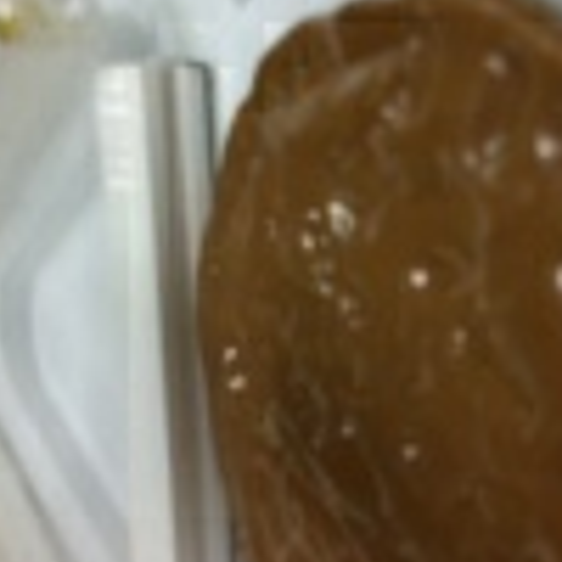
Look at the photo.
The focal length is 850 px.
<question>Checking: how far is the patty at (429,328) from the tray divider at (177,328) (inches)?</question>
<answer>1.6</answer>
<question>how far away is the point at (227,390) from the camera in this shot
Give it in inches.</question>
<answer>3.5</answer>
<question>The point at (70,283) nearer to the lens than the tray divider at (177,328)?</question>
<answer>No.</answer>
<question>Find the difference in distance from the camera, the point at (216,491) versus the patty at (429,328). Give it in inches.</question>
<answer>1.6</answer>
<question>Say which is more distant from the camera: the point at (70,47) or the point at (311,328).</question>
<answer>point at (70,47)</answer>
<question>Can you tell how far the point at (407,171) is from the camera (inches)?</question>
<answer>2.3</answer>
<question>Judge whether the point at (531,109) lies more than 3.6 inches away from the camera.</question>
<answer>No.</answer>
<question>Checking: how far is the point at (70,47) from the point at (311,328) (inches)?</question>
<answer>1.8</answer>
